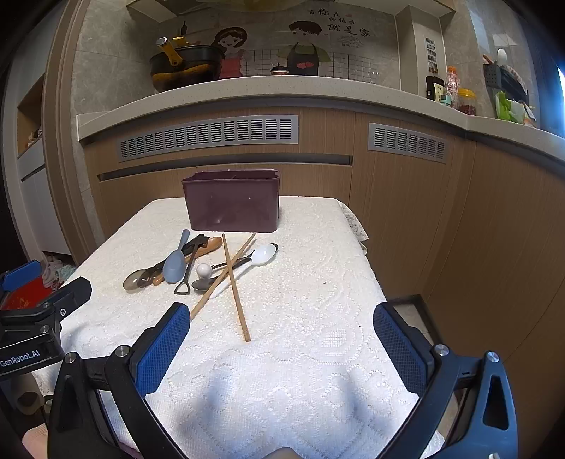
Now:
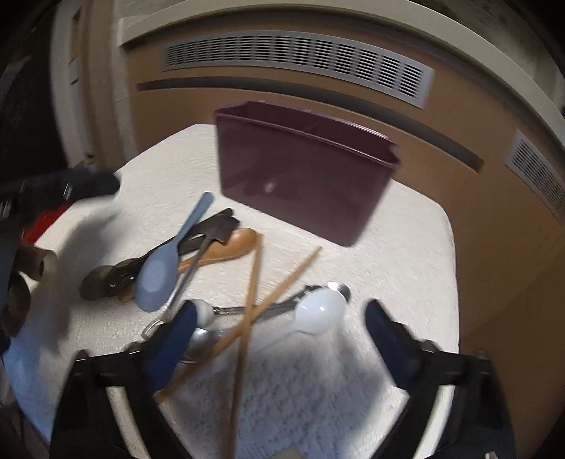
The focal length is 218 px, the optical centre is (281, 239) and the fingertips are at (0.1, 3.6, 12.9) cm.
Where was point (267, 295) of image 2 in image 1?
[235, 255]
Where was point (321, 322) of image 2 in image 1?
[267, 259]
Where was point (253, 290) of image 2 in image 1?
[227, 256]
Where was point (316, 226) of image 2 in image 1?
[250, 227]
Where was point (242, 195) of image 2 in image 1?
[205, 227]
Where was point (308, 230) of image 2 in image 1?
[246, 231]
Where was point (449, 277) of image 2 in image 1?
[344, 228]
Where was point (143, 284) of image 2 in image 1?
[168, 269]
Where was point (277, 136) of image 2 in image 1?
[218, 186]
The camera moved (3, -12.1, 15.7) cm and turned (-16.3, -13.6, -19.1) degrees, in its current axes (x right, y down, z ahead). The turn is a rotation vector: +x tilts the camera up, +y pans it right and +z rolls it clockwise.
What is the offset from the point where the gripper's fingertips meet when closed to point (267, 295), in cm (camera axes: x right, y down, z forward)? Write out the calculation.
Same point in image 1: (235, 255)
Lens distortion: small
Corrected for the turn = (235, 255) rotated by (16.3, 13.6, 19.1) degrees = (294, 186)
Shift in y = 186 - 295 = -109 px
Pixels from centre = 186 - 239 = -53 px
Depth = (focal length * move down - pixels from centre * move ahead) / shift = (218 * (-12.1) - (-53) * 15.7) / (-109) = (-2637.8 - (-832.1)) / (-109) = -1805.7 / (-109) = 16.6 cm
Right of the camera = (x - centre x) * depth / focal length = (267 - 281) * 16.6 / 218 = -1.1 cm
Down from the camera = (y - centre y) * depth / focal length = (295 - 239) * 16.6 / 218 = 4.3 cm
Offset = (right, down, depth) - fingertips = (-1.1, 4.3, 16.6) - (0.1, 3.6, 12.9) = (-1.2, 0.7, 3.7) cm
Would closing now pinch that exact spot? no
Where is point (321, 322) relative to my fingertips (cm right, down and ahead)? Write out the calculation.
Same point in image 1: (267, 259)
Lens distortion: small
Corrected for the turn = (267, 259) rotated by (16.3, 13.6, 19.1) degrees = (323, 200)
Shift in y = 200 - 322 = -122 px
Pixels from centre = 200 - 239 = -39 px
Depth = (focal length * move down - pixels from centre * move ahead) / shift = (218 * (-12.1) - (-39) * 15.7) / (-122) = (-2637.8 - (-612.3)) / (-122) = -2025.5 / (-122) = 16.6 cm
Right of the camera: about 3.3 cm
Down from the camera: about 6.8 cm
Offset = (right, down, depth) - fingertips = (3.3, 6.8, 16.6) - (0.1, 3.6, 12.9) = (3.2, 3.2, 3.7) cm
Would closing now pinch that exact spot? no
